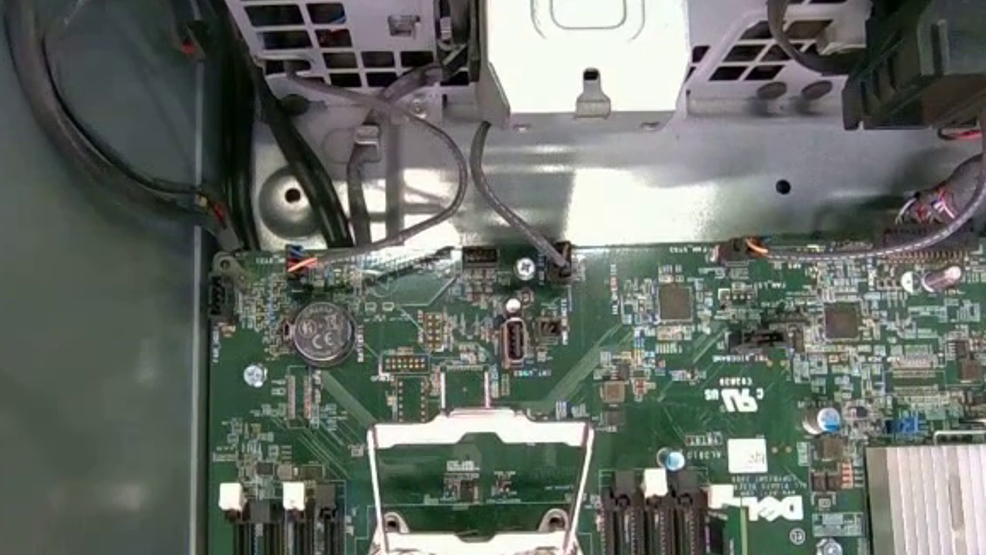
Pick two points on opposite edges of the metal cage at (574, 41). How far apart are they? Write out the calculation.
True size ≈ 4.9 cm
Edges: (480, 41), (688, 41)
Apparent size = 688 − 480 = 208 px
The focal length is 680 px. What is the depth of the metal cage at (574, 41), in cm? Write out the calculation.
Depth = focal length × true size / apparent size = 680 × 4.9 / 208 = 16.0 cm
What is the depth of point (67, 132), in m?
0.142
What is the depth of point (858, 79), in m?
0.189
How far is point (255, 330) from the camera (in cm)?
23.6
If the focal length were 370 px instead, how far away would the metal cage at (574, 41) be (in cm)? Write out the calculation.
Depth = focal length × true size / apparent size = 370 × 4.9 / 208 = 8.7 cm
